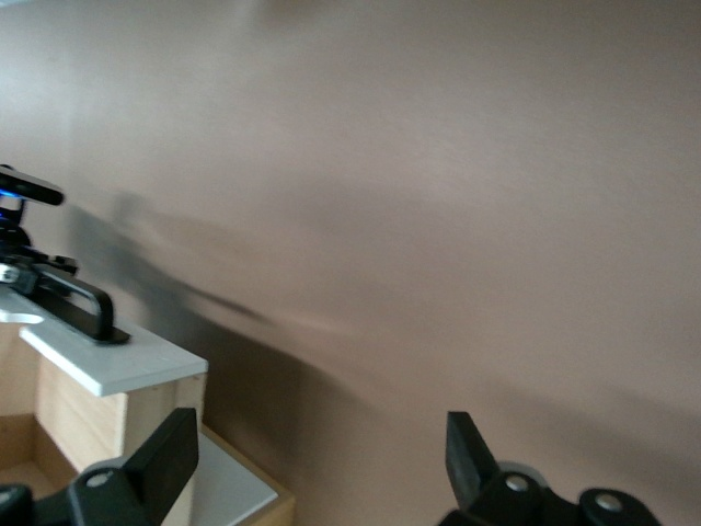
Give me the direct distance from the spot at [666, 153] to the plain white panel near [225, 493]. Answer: 0.447 m
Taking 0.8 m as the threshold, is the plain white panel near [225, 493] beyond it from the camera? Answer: No
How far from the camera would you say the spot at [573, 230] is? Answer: 0.258 m
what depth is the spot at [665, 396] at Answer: 0.234 m
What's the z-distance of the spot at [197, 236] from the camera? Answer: 0.505 m
